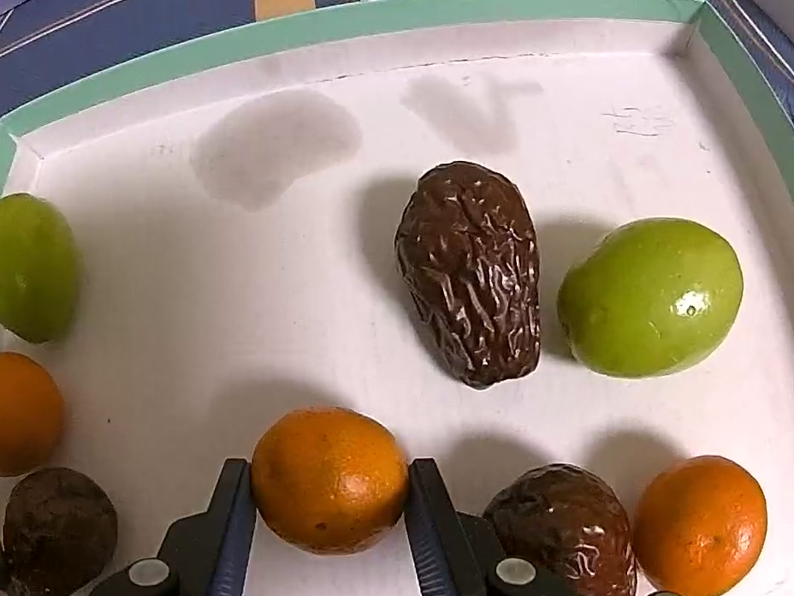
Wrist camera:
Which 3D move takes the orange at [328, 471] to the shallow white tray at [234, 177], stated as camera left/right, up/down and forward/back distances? Left by 1.3 in, then up by 3.2 in, then forward by 2.7 in.
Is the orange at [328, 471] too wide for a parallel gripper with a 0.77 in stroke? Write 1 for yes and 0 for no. 1
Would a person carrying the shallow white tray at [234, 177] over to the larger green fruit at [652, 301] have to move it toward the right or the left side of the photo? Right.
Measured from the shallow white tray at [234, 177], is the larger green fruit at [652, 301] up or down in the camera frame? Down.
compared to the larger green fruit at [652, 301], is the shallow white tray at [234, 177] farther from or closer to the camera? Farther.
